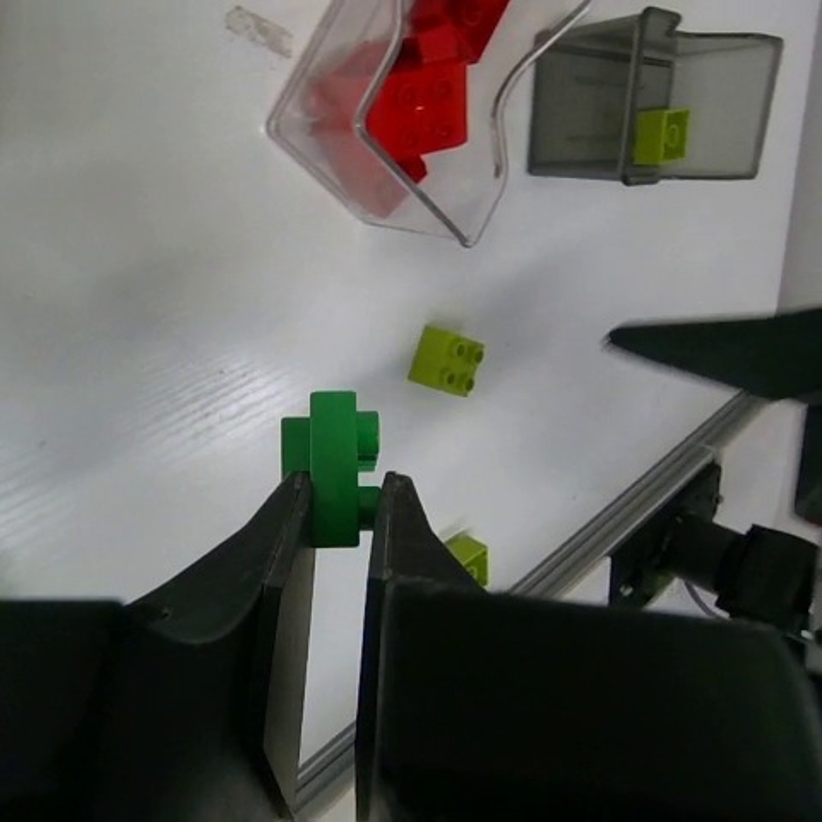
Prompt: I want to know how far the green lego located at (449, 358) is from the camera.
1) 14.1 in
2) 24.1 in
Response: 1

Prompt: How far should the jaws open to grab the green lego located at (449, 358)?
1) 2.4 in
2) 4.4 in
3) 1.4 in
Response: 3

